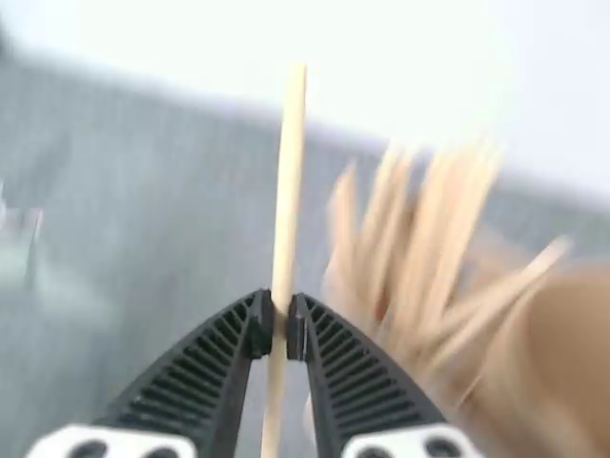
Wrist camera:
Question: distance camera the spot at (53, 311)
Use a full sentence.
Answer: The distance between the lens and the spot at (53, 311) is 0.340 metres.

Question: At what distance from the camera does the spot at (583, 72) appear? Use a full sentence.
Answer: Seen from the camera, the spot at (583, 72) lies at a depth of 0.365 metres.

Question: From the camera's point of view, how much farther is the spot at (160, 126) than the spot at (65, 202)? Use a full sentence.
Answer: The spot at (160, 126) is more remote from the camera than the spot at (65, 202) by 0.074 metres.

